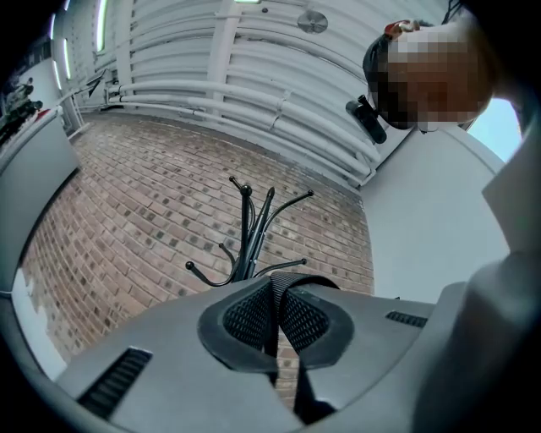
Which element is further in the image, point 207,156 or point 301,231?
point 207,156

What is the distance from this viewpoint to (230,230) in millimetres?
639

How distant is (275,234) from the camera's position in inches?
27.82

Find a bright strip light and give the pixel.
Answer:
[100,30]

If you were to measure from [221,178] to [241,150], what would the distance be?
15.99 inches

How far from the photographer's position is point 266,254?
63.0cm

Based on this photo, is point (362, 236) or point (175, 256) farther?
point (362, 236)

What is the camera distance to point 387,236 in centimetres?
81.3

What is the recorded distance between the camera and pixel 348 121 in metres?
1.027

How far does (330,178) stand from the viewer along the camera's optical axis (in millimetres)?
1261

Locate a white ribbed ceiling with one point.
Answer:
(253,76)

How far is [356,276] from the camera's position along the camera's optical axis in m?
0.722

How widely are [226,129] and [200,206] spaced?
956mm

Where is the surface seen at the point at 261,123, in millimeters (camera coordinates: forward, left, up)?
(972, 74, 798)

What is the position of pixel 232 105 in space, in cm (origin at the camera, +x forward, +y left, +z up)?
(87.6, 32.1, 95.2)

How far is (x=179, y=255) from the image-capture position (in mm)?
496

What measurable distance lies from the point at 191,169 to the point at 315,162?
1149mm

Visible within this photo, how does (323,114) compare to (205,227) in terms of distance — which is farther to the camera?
(323,114)

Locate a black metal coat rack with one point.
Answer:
(249, 237)

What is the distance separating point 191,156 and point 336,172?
1.419 meters
